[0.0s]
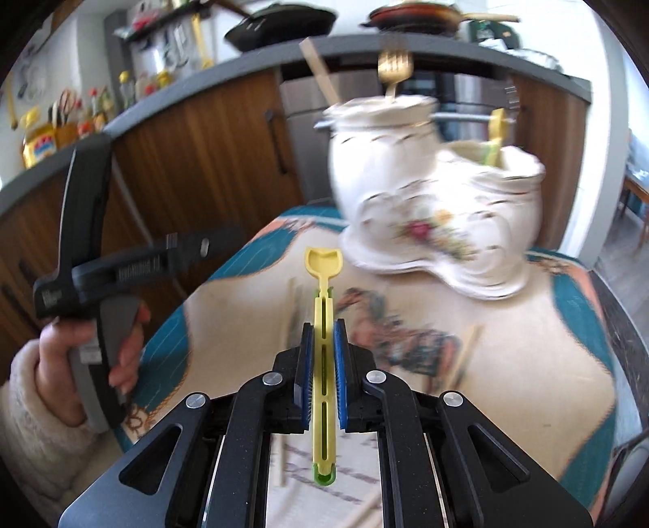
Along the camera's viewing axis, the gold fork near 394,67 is 176 millimetres out.
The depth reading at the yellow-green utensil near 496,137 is 153 millimetres.
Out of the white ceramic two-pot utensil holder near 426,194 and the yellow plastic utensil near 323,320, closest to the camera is the yellow plastic utensil.
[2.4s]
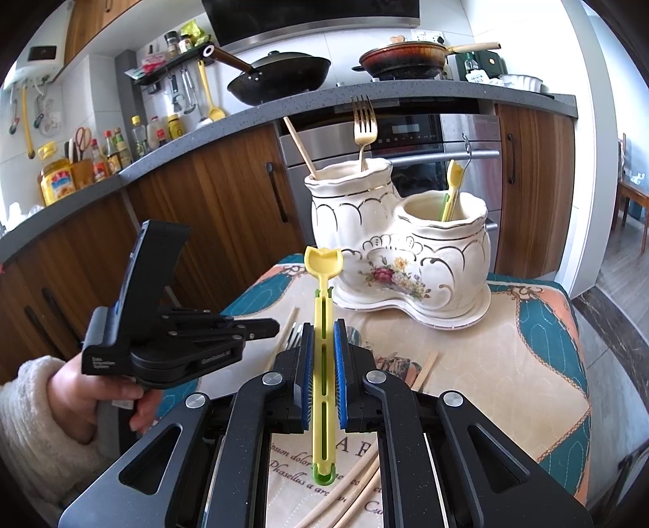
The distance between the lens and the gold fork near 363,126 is 238 millimetres.
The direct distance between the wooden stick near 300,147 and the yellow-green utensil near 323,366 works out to 202 millimetres.
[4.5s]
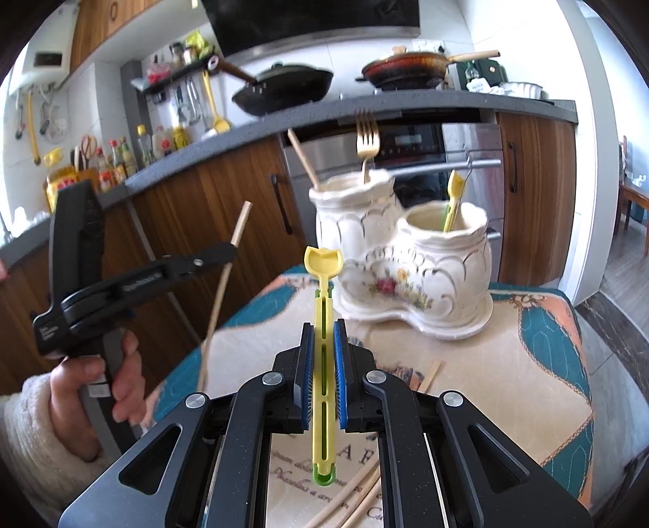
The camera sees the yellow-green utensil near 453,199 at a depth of 206 millimetres.
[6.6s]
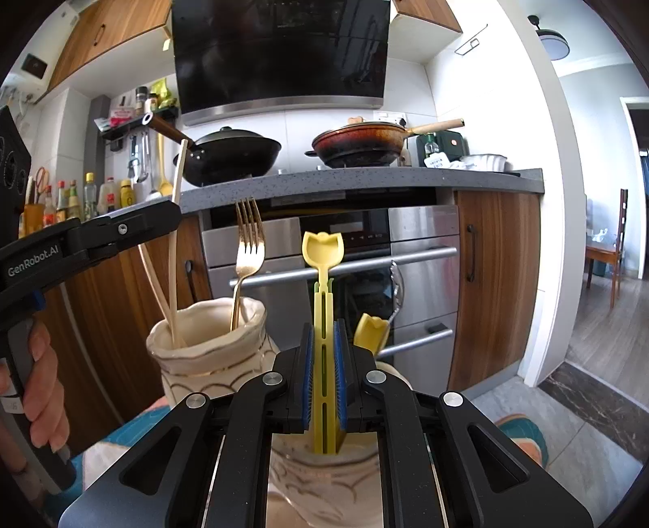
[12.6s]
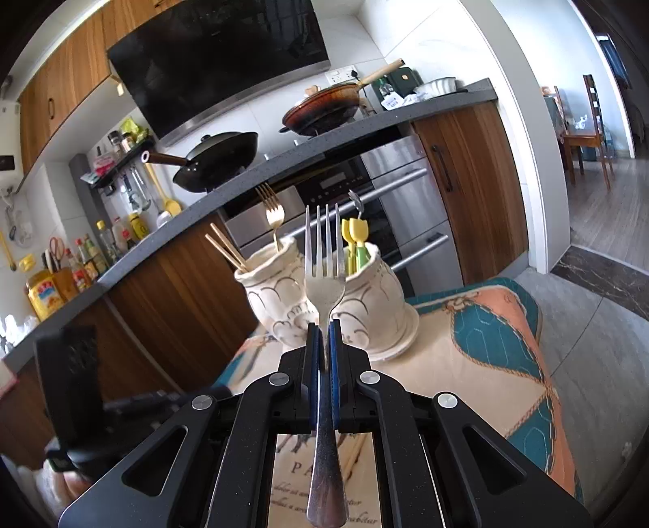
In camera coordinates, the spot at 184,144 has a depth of 961 millimetres.
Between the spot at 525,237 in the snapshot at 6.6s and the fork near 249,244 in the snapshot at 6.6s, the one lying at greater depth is the spot at 525,237 in the snapshot at 6.6s.
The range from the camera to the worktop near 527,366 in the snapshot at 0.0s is 132 millimetres.
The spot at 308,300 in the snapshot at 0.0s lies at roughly 231 millimetres from the camera.
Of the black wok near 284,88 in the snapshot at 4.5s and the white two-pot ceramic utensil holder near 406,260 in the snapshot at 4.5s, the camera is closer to the white two-pot ceramic utensil holder.
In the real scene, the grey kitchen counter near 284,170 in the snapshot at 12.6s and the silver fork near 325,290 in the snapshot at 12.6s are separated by 487 millimetres, point to point.
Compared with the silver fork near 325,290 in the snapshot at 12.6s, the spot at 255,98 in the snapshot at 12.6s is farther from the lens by 815 millimetres.
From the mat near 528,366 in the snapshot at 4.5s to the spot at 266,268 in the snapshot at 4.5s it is 612 millimetres.
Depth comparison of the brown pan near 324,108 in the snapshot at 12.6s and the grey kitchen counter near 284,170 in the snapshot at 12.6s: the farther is the brown pan.
